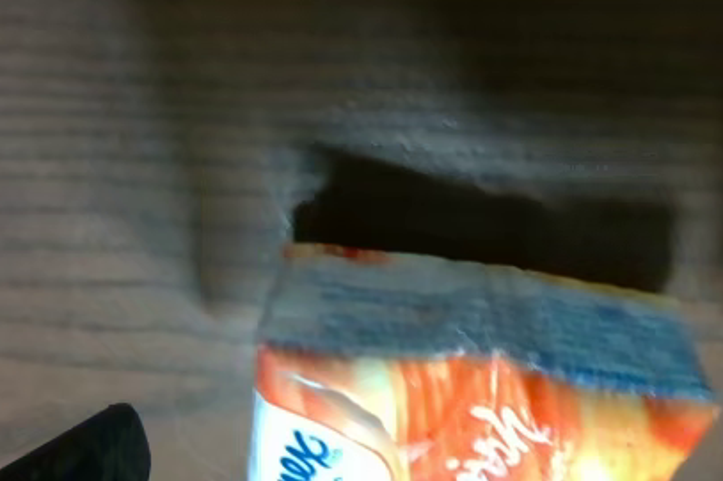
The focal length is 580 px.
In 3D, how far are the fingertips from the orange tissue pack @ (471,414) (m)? 0.015 m
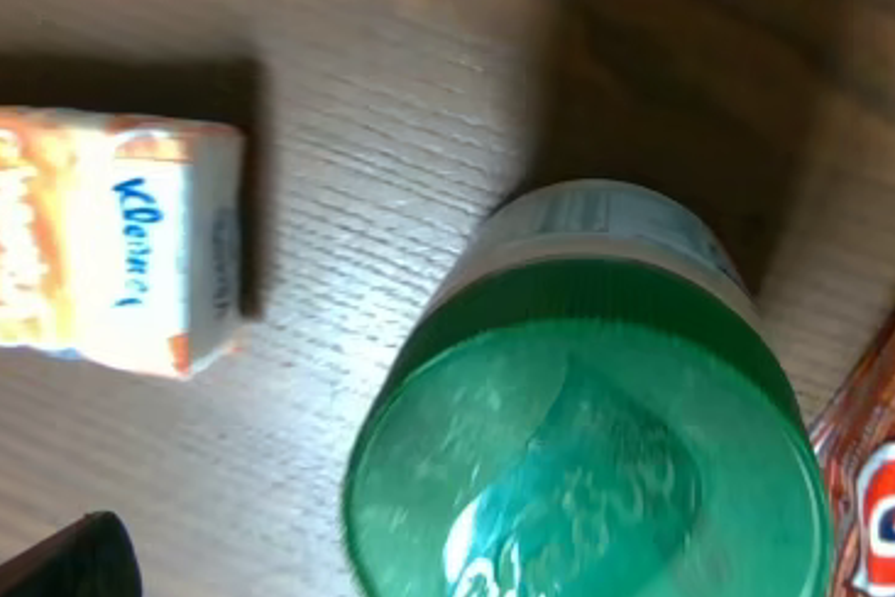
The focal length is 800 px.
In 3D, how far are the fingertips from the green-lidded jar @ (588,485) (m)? 0.014 m
